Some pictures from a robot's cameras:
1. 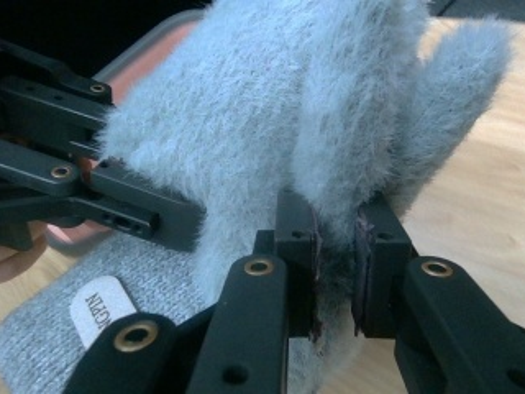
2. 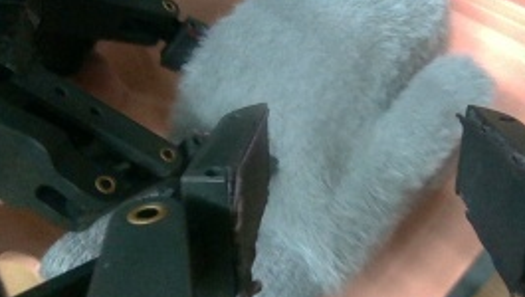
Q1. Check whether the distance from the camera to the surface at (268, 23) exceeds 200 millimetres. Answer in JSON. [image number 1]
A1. {"estimate": false}

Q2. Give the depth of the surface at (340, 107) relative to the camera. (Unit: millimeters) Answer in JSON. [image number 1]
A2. {"estimate_mm": 83}

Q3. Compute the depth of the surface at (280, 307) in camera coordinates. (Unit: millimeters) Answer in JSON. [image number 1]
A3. {"estimate_mm": 59}

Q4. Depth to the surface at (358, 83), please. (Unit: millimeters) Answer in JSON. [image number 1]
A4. {"estimate_mm": 82}

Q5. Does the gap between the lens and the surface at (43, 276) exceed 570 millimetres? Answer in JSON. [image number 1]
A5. {"estimate": false}

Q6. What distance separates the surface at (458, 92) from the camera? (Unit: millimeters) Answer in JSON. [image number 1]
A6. {"estimate_mm": 81}

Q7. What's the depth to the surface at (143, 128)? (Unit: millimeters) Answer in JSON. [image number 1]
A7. {"estimate_mm": 129}

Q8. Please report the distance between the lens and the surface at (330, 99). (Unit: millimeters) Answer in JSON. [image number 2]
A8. {"estimate_mm": 166}

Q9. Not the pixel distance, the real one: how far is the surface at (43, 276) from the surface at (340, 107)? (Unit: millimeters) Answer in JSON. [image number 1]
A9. {"estimate_mm": 371}

